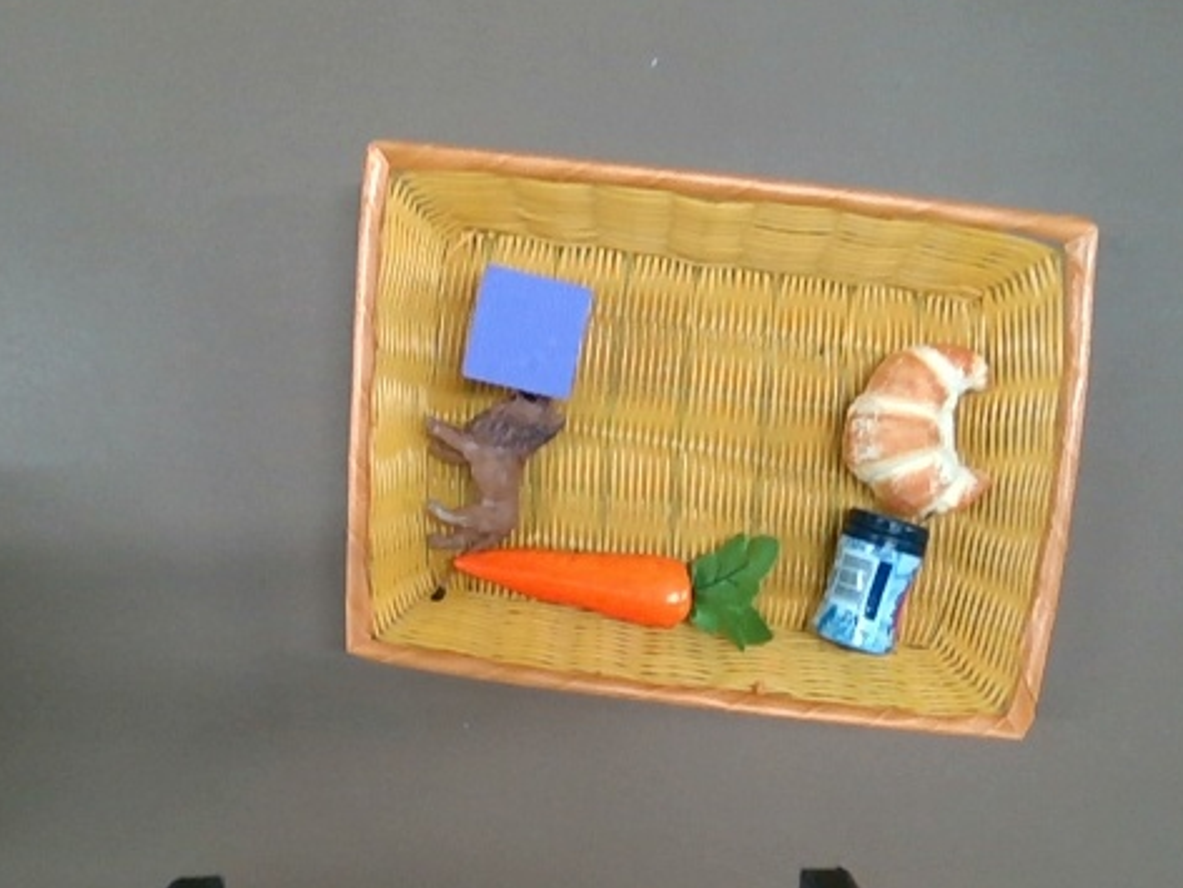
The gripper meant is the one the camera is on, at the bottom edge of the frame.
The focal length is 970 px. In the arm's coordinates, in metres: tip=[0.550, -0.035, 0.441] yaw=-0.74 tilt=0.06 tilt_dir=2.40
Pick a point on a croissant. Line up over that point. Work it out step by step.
Croissant: pixel (903, 455)
Where the gripper would land: (600, 549)
Error right in the picture ≈ 0.170 m
Error up in the picture ≈ 0.057 m
Picture right, in the arm's axes = (cos(yaw), sin(yaw)) = (cos(-0.74), sin(-0.74)) = (0.738, -0.674)
Picture up, in the arm's axes = (-sin(yaw), cos(yaw)) = (0.674, 0.738)
Move = error right * picture right + error up * picture up = 0.170 * (0.738, -0.674) + 0.057 * (0.674, 0.738) = (0.164, -0.073) m
Goal = tip + move = (0.550, -0.035) + (0.164, -0.073) = (0.714, -0.108) m
Distance to move = sqrt(0.164^2 + (-0.073)^2) = 0.180 m
Lined up before the move (within 0.02 m)? 0.180 >= 0.02, so no
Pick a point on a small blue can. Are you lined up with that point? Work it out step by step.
Small blue can: pixel (880, 553)
Where the gripper would land: (600, 549)
Error right in the picture ≈ 0.159 m
Error up in the picture ≈ 0.002 m
Picture right, in the arm's axes = (cos(yaw), sin(yaw)) = (cos(-0.74), sin(-0.74)) = (0.738, -0.674)
Picture up, in the arm's axes = (-sin(yaw), cos(yaw)) = (0.674, 0.738)
Move = error right * picture right + error up * picture up = 0.159 * (0.738, -0.674) + 0.002 * (0.674, 0.738) = (0.119, -0.106) m
Goal = tip + move = (0.550, -0.035) + (0.119, -0.106) = (0.669, -0.141) m
Distance to move = sqrt(0.119^2 + (-0.106)^2) = 0.159 m
Lined up (within 0.02 m)? 0.159 >= 0.02, so no
